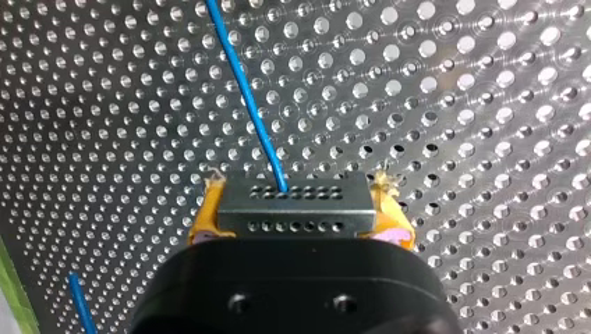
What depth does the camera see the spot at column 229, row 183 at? About 12.7 cm
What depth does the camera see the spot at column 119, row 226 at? About 39.2 cm
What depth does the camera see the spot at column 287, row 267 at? About 7.9 cm
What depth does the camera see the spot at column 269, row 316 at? About 7.0 cm
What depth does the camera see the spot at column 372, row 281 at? About 7.6 cm
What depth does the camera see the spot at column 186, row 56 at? About 29.4 cm
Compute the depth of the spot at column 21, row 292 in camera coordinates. About 50.4 cm
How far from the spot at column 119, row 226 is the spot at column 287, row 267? About 35.3 cm
